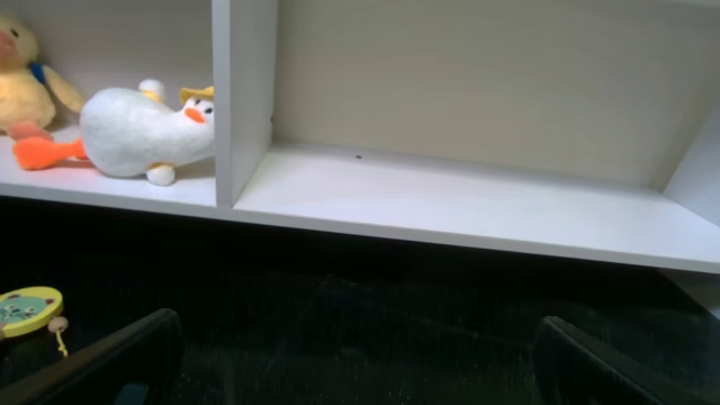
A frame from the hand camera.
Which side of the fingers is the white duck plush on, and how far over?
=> left 17.9 centimeters
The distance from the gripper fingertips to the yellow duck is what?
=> ~43.3 centimeters
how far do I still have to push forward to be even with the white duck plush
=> ~21.0 centimeters
